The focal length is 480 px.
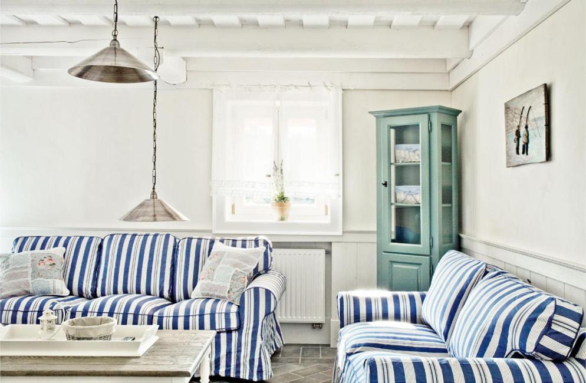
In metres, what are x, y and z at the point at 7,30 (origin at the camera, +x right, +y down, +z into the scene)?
(-2.10, -1.18, 3.50)

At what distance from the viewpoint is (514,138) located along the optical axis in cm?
268

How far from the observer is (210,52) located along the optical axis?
349cm

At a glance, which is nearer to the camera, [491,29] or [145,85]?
[491,29]

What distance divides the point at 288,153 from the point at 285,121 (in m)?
0.29

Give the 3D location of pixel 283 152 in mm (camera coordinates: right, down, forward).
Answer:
(-86, -345, 4191)

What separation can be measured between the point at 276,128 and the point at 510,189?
2.05 metres

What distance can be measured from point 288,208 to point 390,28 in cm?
167

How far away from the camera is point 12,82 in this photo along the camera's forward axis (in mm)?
4285

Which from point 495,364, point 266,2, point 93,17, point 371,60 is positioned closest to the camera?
point 495,364

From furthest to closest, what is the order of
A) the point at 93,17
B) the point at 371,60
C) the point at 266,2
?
1. the point at 371,60
2. the point at 93,17
3. the point at 266,2

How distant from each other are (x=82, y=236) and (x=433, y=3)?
315 centimetres

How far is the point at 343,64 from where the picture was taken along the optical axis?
13.6ft

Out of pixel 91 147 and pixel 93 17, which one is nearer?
pixel 93 17

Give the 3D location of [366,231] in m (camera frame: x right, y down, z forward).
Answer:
(0.64, 0.35, 4.12)

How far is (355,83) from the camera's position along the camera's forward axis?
4.16m

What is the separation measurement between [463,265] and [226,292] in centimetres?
157

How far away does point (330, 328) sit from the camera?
4.13m

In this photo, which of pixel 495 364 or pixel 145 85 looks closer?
pixel 495 364

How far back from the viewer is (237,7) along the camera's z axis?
275 cm

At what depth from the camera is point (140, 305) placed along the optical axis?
127 inches

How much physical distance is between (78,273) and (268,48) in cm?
225

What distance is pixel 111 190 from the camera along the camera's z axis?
428 centimetres
